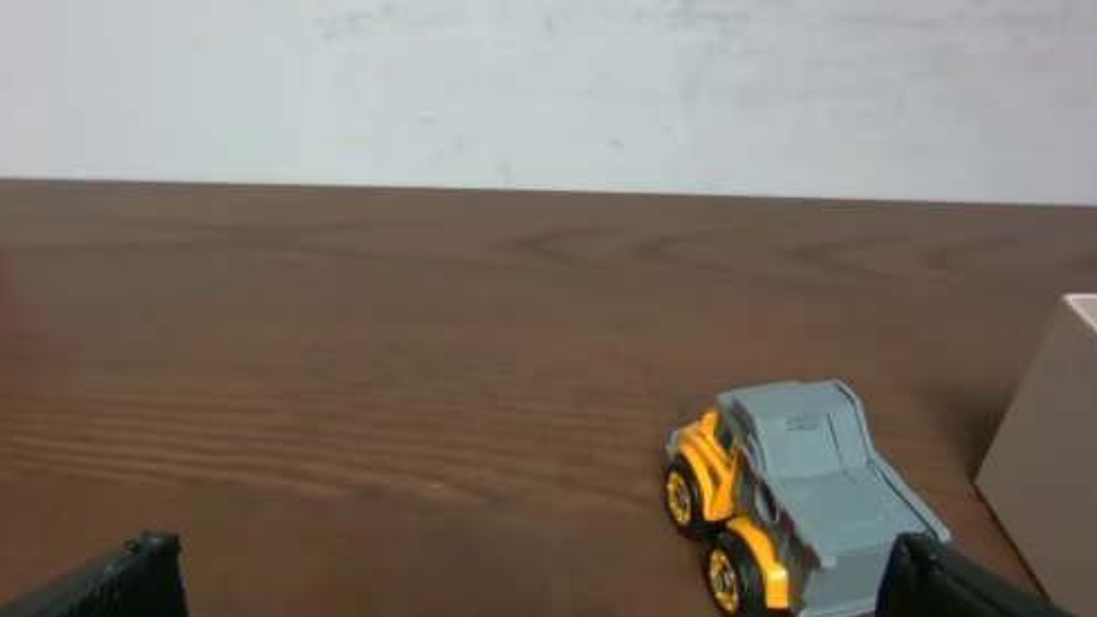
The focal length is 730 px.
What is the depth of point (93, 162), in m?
0.650
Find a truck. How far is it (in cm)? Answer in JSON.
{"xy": [797, 505], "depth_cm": 24.2}
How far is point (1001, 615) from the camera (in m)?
0.075
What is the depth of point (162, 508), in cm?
32.6
